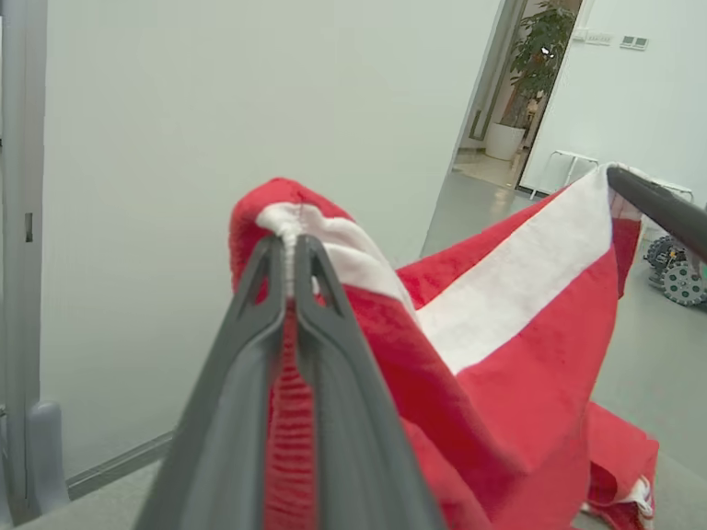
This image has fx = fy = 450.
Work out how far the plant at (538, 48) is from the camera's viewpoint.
4.237 m
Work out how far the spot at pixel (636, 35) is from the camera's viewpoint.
3.406 m
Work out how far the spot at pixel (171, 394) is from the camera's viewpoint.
0.728 m
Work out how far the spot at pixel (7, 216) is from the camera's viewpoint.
0.420 m
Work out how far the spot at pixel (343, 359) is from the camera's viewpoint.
0.074 m
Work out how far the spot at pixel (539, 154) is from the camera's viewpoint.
3.983 m
